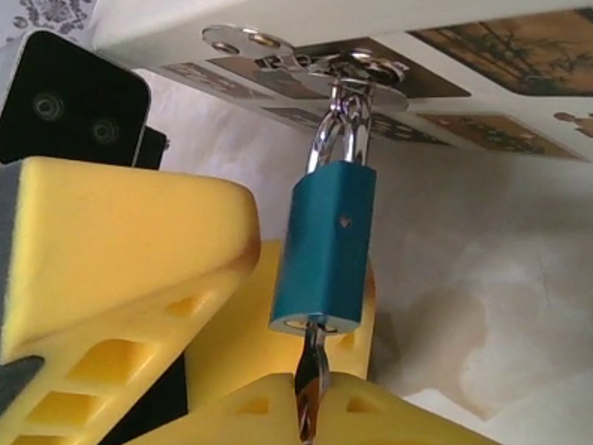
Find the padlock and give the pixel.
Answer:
[330,238]

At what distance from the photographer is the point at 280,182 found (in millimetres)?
228

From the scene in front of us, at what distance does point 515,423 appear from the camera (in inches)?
4.67

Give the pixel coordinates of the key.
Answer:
[306, 366]

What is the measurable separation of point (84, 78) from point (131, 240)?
8.6 cm

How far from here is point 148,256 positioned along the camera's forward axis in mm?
86

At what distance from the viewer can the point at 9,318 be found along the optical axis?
8.0cm

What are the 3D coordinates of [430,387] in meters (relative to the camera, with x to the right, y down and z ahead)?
(0.031, 0.038, 0.139)

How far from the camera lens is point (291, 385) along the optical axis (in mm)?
87

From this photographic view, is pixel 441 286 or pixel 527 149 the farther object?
pixel 441 286

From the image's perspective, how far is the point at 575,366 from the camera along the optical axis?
111mm

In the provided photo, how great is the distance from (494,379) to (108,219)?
3.37 inches

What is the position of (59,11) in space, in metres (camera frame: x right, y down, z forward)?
(-0.271, -0.240, 0.653)

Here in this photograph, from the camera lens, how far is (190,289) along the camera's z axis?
8.6 cm

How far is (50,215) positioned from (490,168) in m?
0.100

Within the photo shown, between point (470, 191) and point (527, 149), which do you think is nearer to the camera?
point (527, 149)

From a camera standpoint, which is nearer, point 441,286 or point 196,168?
point 441,286

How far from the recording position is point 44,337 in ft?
0.261
